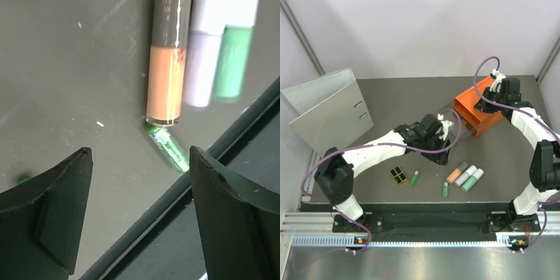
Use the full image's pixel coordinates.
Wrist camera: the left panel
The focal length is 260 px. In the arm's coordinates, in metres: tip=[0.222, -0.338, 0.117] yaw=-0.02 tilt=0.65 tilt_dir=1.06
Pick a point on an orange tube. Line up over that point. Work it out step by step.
Orange tube: at (166, 72)
Spot straight below the gripper: (102, 108)
Error right in the picture ≈ 0.053 m
Error up in the picture ≈ 0.033 m
Picture right, in the arm's axes = (cos(yaw), sin(yaw)) = (cos(-0.02), sin(-0.02)) = (1.000, -0.020)
Picture up, in the arm's axes = (-sin(yaw), cos(yaw)) = (0.020, 1.000)
Move = error right × picture right + error up × picture up = 0.053 × (1.000, -0.020) + 0.033 × (0.020, 1.000) = (0.054, 0.032) m
New position = tip + move = (0.222, -0.338) + (0.054, 0.032) = (0.276, -0.306) m
Distance to move = √(0.054² + 0.032²) = 0.063 m
Lined up before the move (within 0.02 m)? 0.063 ≥ 0.02, so no
